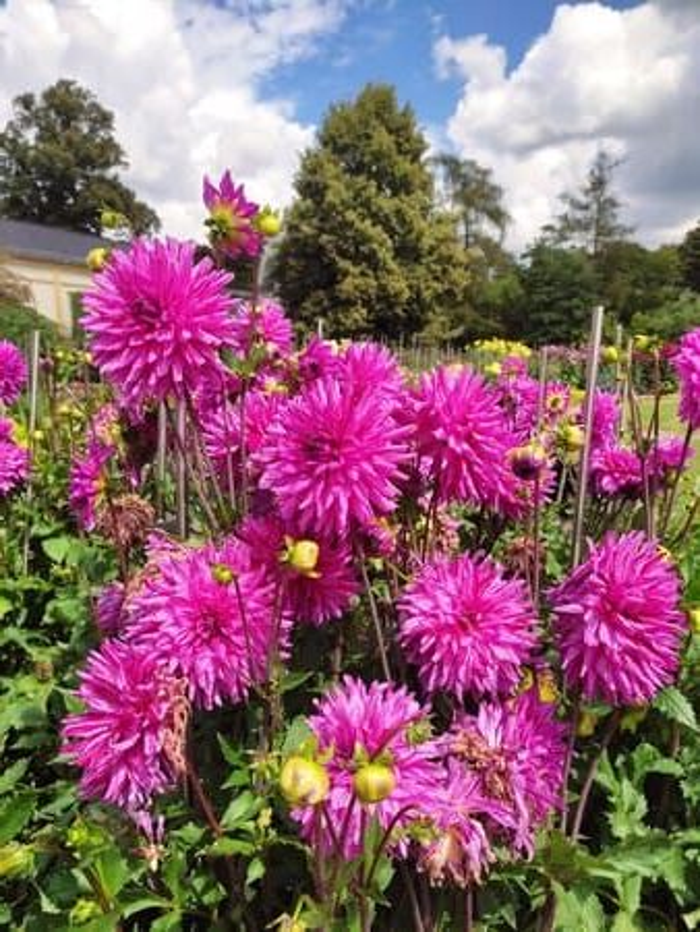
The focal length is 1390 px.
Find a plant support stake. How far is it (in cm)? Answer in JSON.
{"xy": [587, 431], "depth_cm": 165.6}
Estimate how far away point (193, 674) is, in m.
1.428
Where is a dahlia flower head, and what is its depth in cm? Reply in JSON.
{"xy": [367, 742], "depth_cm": 134.1}
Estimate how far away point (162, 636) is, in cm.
143.0
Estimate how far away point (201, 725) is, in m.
1.673
